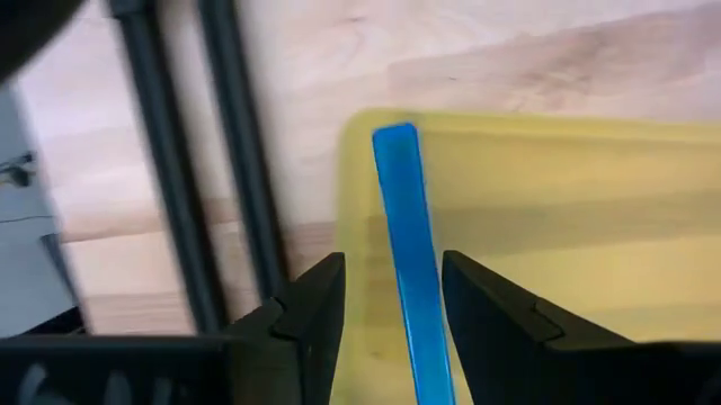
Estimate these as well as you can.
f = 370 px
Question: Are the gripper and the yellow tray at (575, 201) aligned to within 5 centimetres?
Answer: nope

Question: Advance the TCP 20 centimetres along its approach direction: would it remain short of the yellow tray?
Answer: nope

